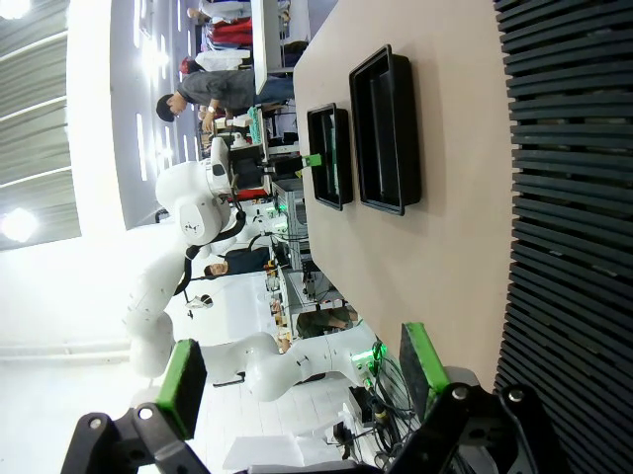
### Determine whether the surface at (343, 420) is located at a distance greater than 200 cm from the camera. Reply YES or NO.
NO

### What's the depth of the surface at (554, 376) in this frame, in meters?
0.191 m

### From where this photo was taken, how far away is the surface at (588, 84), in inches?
5.4 in

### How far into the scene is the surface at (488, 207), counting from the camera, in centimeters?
27.8 cm

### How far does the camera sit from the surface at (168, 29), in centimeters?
624.9 cm

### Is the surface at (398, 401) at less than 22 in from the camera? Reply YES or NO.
NO

